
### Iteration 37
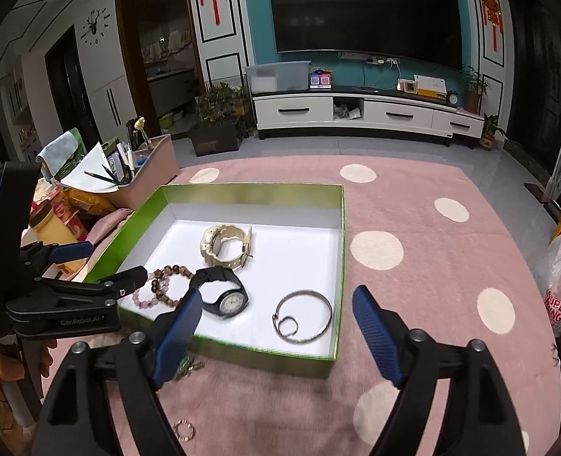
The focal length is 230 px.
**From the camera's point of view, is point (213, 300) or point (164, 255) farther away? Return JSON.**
{"value": "point (164, 255)"}

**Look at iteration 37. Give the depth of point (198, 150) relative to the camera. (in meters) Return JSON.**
{"value_m": 1.74}

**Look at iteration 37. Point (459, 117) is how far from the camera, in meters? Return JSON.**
{"value_m": 1.35}


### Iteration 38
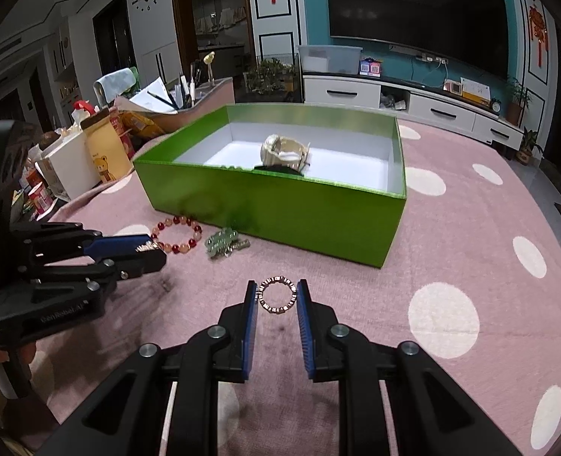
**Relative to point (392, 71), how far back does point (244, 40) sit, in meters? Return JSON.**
{"value_m": 1.45}

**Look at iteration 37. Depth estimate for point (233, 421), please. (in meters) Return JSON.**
{"value_m": 0.15}

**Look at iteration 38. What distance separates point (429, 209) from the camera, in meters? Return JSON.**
{"value_m": 0.23}

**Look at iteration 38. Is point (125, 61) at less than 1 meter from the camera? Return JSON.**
{"value": false}

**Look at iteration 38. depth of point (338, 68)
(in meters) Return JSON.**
{"value_m": 1.44}

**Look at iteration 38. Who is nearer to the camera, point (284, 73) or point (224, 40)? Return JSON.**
{"value": "point (284, 73)"}

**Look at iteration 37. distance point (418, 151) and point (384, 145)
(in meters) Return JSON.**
{"value_m": 0.28}

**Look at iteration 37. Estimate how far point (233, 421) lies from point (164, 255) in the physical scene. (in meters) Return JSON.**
{"value_m": 0.25}

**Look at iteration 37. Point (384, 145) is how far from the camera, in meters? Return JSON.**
{"value_m": 1.59}

